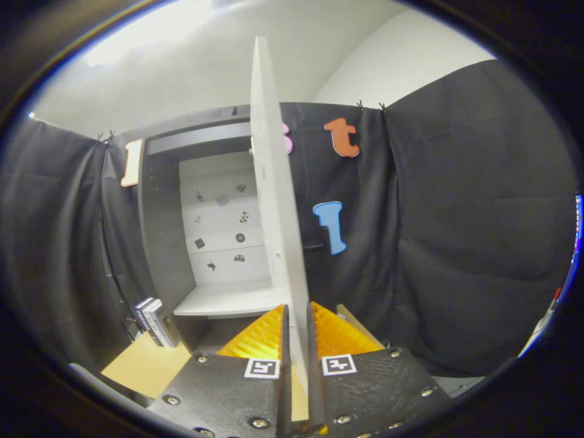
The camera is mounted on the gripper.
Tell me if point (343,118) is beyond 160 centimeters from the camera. no
